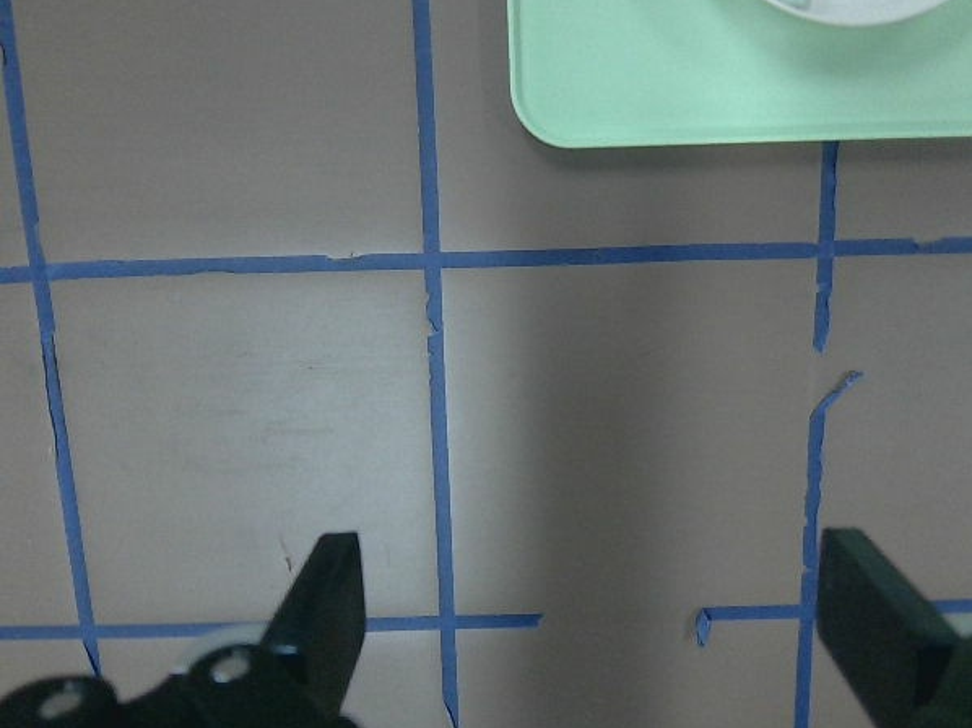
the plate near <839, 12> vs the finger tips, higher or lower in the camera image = higher
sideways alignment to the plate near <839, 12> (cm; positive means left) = -16.0
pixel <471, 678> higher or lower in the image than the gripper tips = lower
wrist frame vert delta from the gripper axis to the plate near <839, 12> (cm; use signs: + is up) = +18.3
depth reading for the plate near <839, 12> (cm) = 44.2
